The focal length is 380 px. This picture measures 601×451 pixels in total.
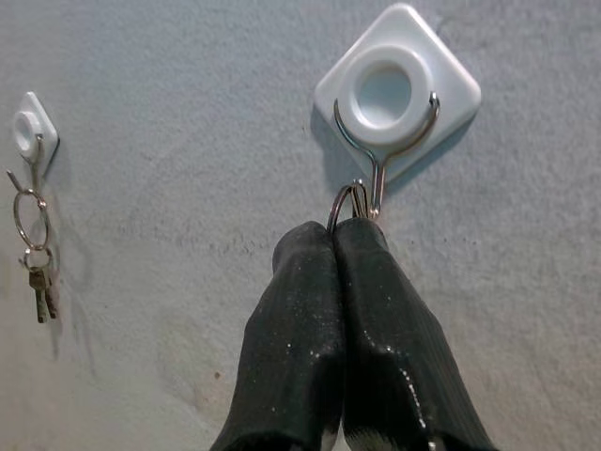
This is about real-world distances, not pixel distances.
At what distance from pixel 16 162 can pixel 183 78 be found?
18.6 centimetres

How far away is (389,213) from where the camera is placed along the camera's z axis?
0.13m

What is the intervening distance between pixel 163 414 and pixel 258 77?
0.20m

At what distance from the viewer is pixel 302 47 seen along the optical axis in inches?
5.29

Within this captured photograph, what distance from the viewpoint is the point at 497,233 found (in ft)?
0.36

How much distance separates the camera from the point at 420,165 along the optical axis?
4.63 inches

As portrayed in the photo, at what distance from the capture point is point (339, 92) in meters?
0.12

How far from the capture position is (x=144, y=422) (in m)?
0.24

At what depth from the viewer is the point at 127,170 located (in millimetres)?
207

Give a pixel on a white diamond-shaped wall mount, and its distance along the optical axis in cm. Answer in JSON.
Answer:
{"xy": [396, 88], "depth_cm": 11.4}

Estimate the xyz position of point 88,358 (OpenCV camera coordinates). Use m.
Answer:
(-0.149, 0.096, 0.268)

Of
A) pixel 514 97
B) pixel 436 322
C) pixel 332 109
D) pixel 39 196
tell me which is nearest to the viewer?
pixel 436 322

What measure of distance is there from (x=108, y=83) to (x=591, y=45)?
0.683ft

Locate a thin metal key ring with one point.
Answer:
(346, 202)

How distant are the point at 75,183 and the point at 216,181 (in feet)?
0.41

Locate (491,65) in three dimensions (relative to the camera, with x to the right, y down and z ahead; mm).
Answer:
(52, -42, 102)

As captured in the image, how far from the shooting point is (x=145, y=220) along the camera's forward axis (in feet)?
0.67

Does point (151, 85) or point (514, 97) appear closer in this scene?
point (514, 97)

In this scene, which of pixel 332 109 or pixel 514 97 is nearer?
pixel 514 97

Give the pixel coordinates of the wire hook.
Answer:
(380, 178)
